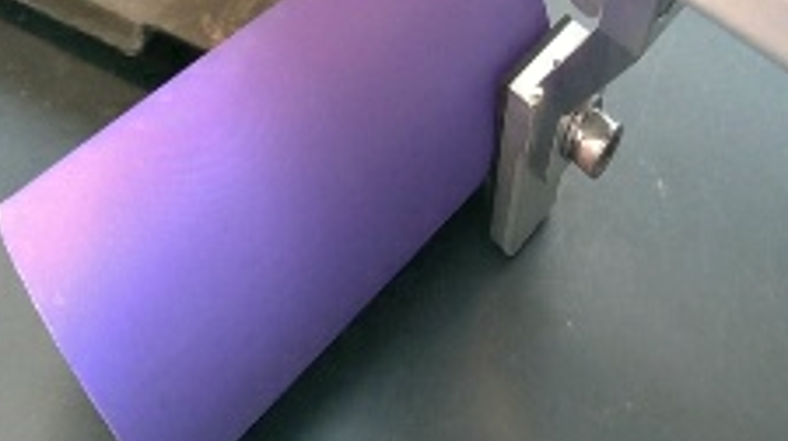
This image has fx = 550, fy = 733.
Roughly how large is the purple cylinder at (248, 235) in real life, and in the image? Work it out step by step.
Actual span ≈ 10.5 cm
Edge pixels: (70, 366), (545, 19)
Apparent span = sqrt((545 - 70)^2 + (366 - 19)^2) = 588 px
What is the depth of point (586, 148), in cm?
11.2
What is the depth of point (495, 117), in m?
0.118
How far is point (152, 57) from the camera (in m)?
0.170
